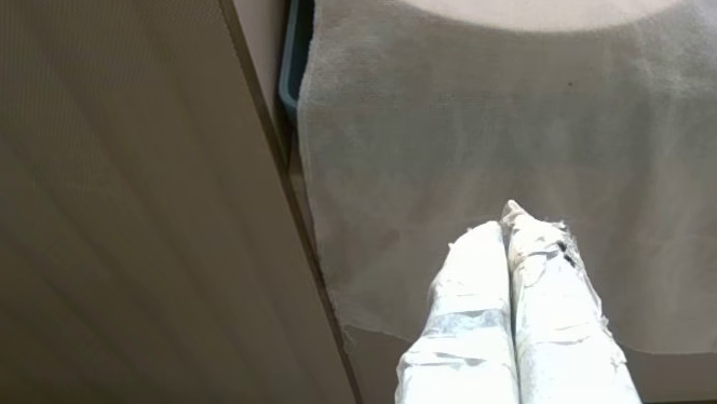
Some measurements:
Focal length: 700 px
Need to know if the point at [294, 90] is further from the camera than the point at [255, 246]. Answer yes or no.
No.

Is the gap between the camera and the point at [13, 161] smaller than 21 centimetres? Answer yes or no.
No.

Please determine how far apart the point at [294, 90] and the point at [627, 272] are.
23.9 centimetres.

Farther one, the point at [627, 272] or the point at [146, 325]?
The point at [146, 325].

